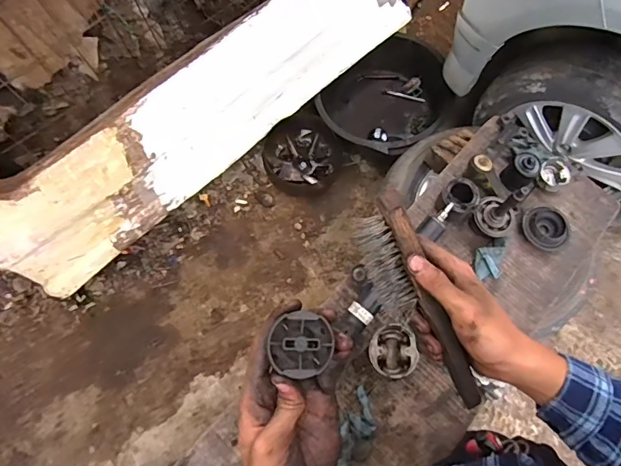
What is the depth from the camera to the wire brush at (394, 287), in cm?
38.6
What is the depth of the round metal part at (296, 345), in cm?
33.6
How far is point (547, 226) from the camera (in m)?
0.94
